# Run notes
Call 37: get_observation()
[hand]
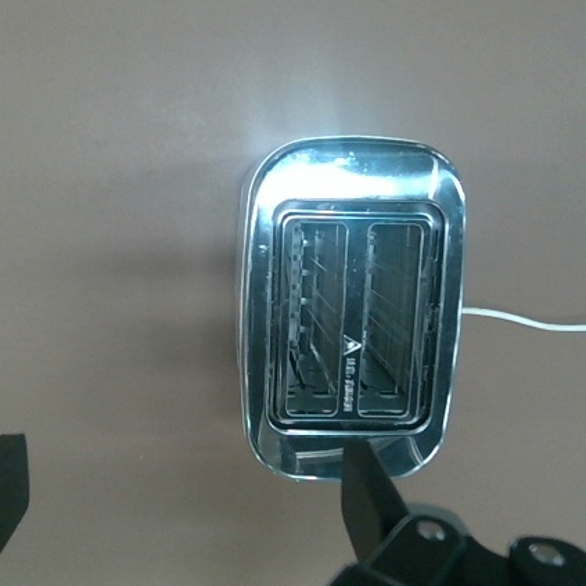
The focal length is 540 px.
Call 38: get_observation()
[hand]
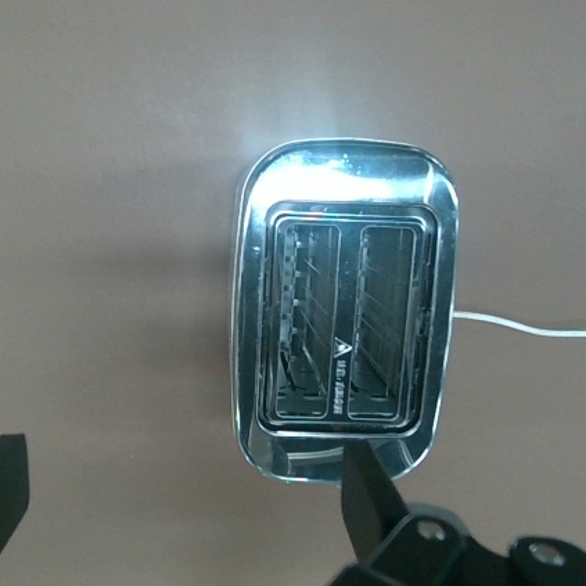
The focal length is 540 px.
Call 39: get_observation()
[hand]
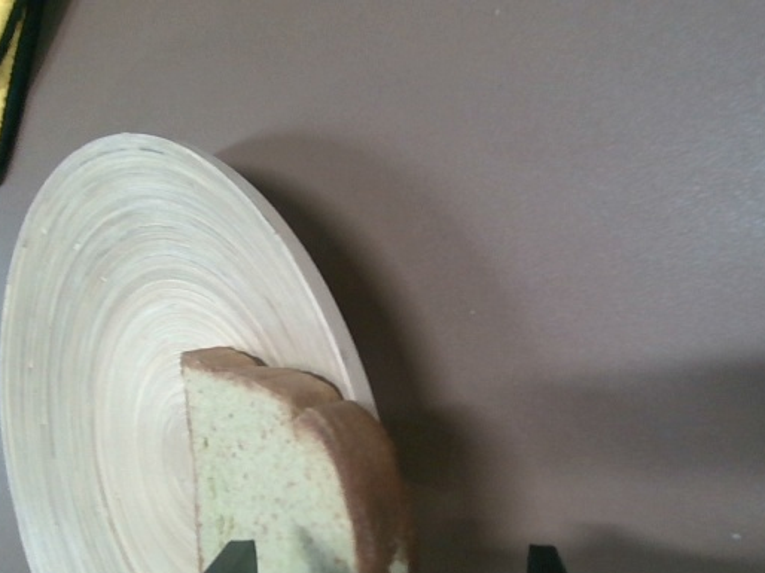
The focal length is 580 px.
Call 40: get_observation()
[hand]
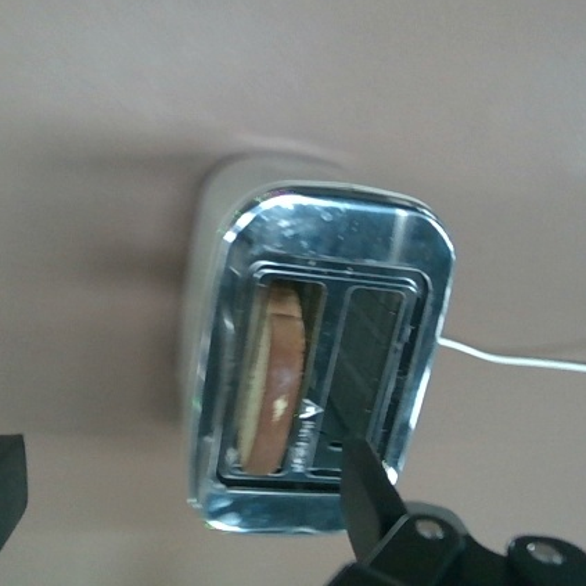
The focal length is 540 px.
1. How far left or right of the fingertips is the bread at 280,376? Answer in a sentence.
The arm's lateral step to align the jaws with the bread at 280,376 is 4.5 cm right.
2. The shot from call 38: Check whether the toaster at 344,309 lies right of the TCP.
Yes
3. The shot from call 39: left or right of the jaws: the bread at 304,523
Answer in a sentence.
The side of the gripper that the bread at 304,523 is on is the left.
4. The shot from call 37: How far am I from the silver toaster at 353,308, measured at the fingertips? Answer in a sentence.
From the end effector fingertips to the silver toaster at 353,308 it is 24.1 cm.
